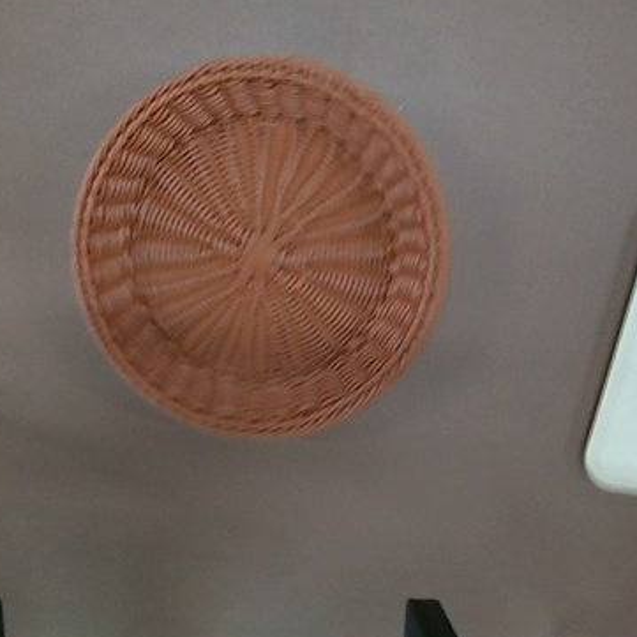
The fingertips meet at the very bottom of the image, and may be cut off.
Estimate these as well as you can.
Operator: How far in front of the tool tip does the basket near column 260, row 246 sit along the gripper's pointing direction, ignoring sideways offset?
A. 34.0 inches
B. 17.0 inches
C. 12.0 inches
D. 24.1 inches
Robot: B
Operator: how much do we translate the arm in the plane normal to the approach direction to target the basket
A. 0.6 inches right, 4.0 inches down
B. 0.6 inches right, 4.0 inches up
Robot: B
